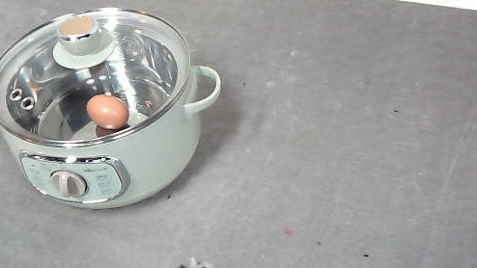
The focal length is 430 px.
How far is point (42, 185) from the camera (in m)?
0.494
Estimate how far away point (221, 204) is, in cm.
54.7
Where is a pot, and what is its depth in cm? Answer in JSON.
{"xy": [101, 154], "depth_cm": 45.6}
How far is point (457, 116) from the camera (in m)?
0.598
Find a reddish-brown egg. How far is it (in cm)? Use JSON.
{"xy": [108, 112], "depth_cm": 52.0}
